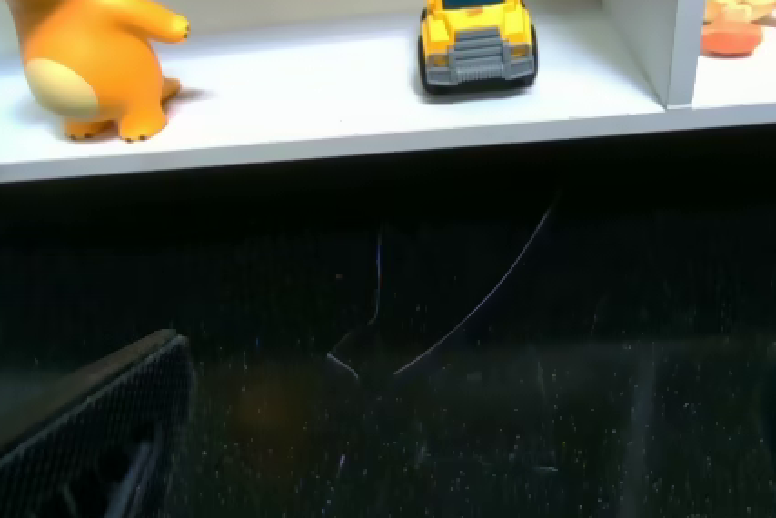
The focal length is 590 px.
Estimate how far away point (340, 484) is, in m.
0.246
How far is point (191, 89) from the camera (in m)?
0.379
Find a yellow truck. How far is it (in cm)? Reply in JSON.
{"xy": [478, 33], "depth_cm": 29.6}
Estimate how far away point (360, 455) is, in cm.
25.7
